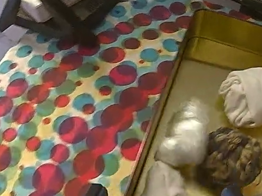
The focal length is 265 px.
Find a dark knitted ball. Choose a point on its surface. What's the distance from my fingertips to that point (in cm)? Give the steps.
Where the fingertips would meet: pixel (163, 187), depth ≈ 13.1 cm
Dark knitted ball: pixel (231, 159), depth ≈ 20.9 cm
Ahead = object depth - fingertip depth = 20.9 - 13.1 = 7.8 cm
Right of the fingertips ≈ 5.5 cm
Down from the fingertips ≈ -0.1 cm
Distance = √(ahead² + right² + down²) = √(7.8² + 5.5² + (-0.1)²) = 9.5 cm
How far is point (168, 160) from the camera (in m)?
0.21
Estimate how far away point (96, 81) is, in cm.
30.3
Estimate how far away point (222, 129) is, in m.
0.23
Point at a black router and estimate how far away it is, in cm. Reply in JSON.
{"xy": [81, 2], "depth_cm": 32.2}
